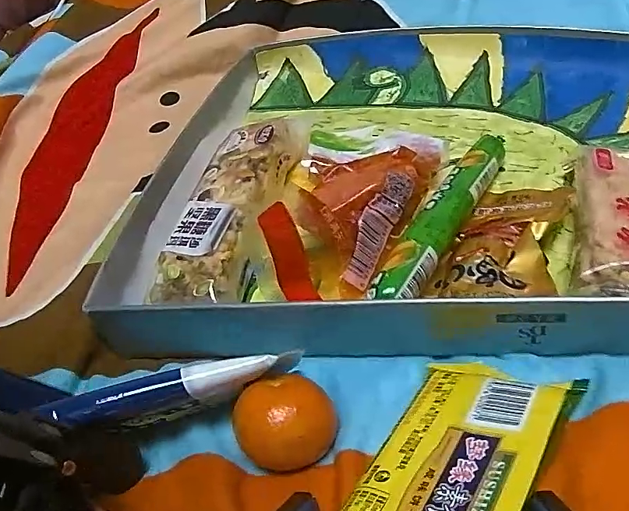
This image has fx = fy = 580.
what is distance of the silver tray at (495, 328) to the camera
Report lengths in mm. About 191 mm
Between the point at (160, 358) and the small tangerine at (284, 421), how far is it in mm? About 90 mm
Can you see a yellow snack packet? Yes
